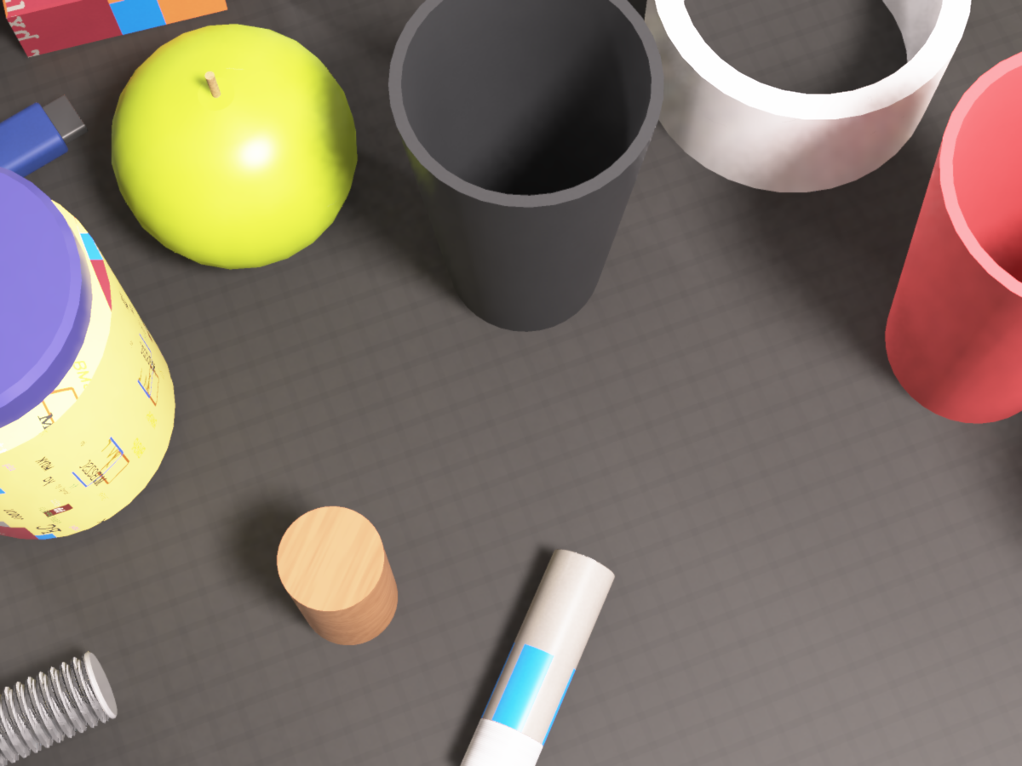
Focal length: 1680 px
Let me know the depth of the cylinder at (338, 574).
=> 16.7 inches
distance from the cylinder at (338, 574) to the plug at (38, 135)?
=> 7.1 inches
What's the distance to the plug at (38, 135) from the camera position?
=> 20.1 inches
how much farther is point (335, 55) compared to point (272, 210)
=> 2.7 inches
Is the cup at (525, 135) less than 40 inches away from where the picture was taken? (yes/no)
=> yes
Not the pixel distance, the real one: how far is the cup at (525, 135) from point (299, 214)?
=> 2.7 inches
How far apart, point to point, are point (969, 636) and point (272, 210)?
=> 8.9 inches
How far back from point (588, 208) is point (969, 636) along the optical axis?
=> 2.6 inches
